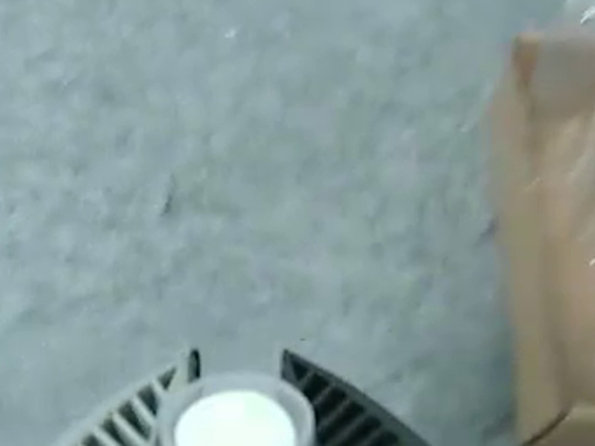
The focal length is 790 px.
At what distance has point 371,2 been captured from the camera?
0.378 metres

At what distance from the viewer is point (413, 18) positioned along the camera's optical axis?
37.4cm

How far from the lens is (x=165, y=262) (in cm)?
31.8

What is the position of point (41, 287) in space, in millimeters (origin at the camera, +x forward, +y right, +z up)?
(313, -102, -25)

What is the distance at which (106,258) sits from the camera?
0.319 m

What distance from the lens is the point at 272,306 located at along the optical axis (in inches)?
12.13

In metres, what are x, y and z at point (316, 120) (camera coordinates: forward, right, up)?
(0.350, 0.008, 0.044)

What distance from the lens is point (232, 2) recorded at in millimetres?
382

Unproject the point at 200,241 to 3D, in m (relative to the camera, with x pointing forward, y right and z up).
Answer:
(0.323, -0.039, -0.008)

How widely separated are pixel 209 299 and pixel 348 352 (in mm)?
58

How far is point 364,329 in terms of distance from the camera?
30.2 centimetres

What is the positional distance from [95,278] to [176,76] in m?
0.104

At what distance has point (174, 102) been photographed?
35.7cm

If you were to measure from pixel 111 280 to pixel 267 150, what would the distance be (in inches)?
3.41

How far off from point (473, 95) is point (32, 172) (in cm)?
19.3

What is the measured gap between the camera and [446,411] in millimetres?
286

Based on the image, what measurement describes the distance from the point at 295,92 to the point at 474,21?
0.293ft

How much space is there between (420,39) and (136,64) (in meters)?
0.129
